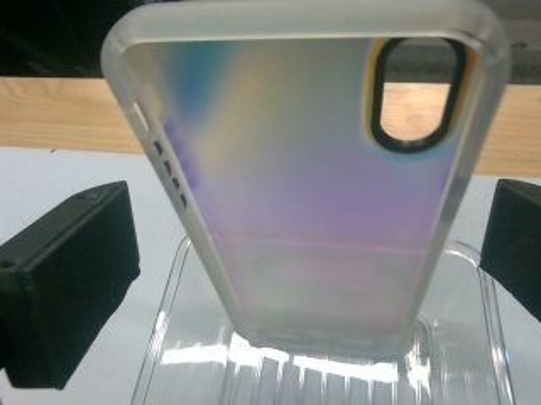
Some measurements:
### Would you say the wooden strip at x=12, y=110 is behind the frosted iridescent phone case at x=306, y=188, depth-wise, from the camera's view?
yes

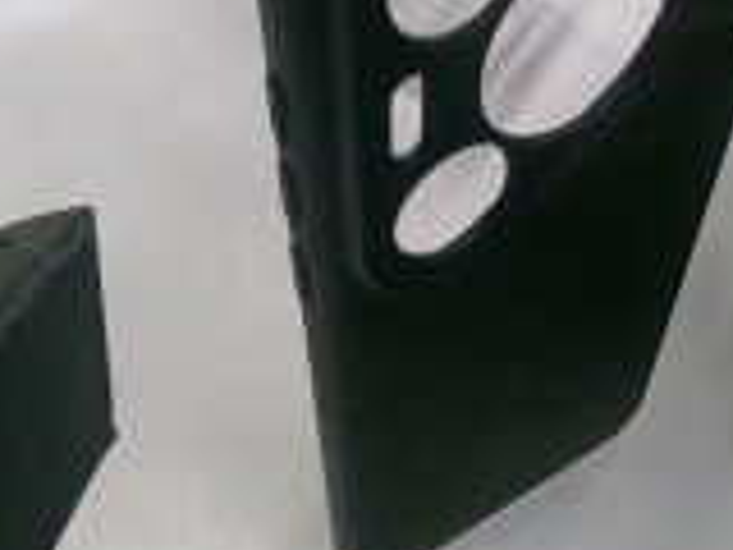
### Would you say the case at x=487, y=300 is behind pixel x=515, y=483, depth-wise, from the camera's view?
no

